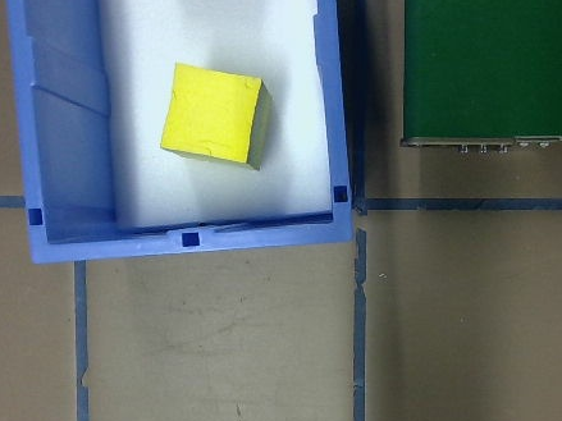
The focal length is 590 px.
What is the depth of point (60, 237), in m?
0.382
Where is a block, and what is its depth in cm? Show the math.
Pixel: (220, 109)
Edge pixels: (210, 156), (225, 73)
Span in pixels = sqrt((225 - 210)**2 + (156 - 73)**2) = 84 px
Physical span ~ 5.7 cm
Distance from the camera = focal length * physical span / span in pixels = 590 * 5.7 / 84 = 40.0 cm
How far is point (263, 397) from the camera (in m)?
0.515
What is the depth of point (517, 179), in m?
0.499
